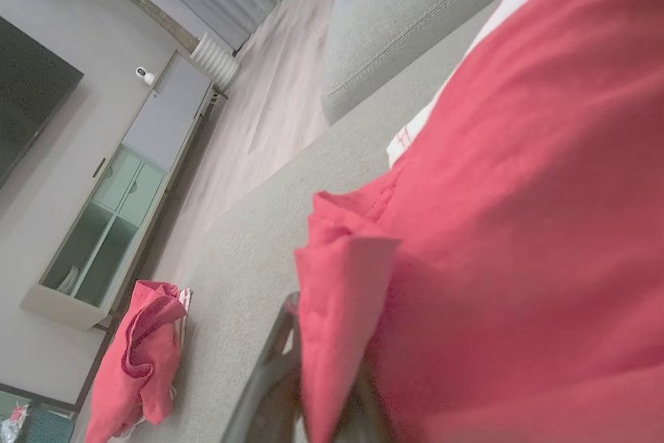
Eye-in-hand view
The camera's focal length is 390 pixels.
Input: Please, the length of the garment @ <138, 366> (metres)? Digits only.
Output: 0.17
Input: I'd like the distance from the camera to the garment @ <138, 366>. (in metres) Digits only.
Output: 0.34
